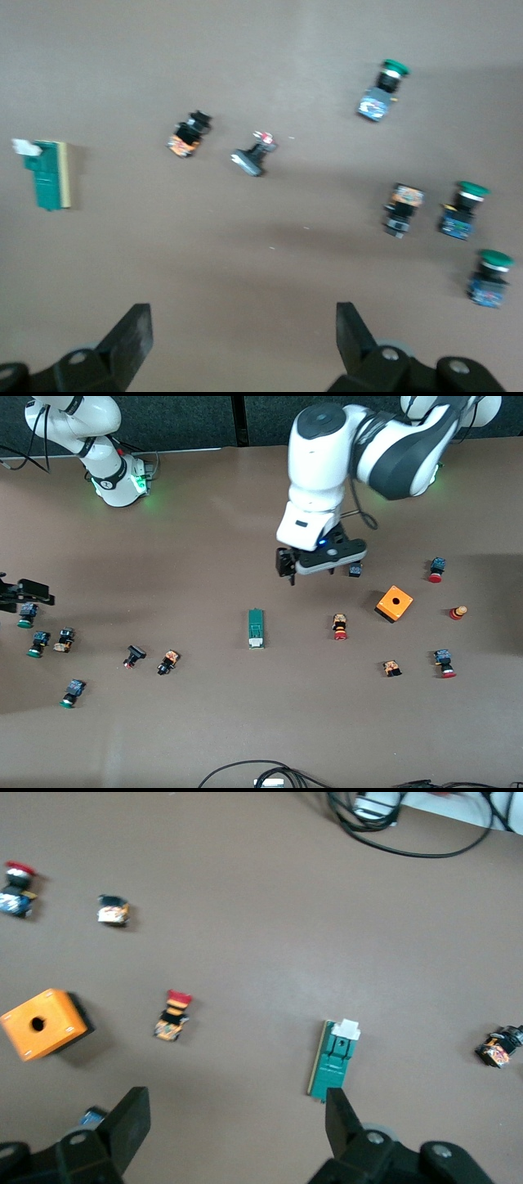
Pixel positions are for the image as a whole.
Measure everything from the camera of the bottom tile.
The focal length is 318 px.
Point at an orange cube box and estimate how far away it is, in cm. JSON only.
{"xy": [42, 1024], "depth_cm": 45.2}
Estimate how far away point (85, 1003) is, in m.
0.503
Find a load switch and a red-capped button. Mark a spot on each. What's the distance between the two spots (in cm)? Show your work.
Load switch: at (334, 1059), depth ≈ 48.0 cm
Red-capped button: at (173, 1016), depth ≈ 48.0 cm
Difference in the image plane ≈ 25.2 cm
Depth difference = 48.0 - 48.0 = 0.0 cm
Straight-line distance = √(difference in the image plane² + depth difference²) = √(25.2² + 0.0²) = 25.2 cm
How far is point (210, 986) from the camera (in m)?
0.512
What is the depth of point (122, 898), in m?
0.496
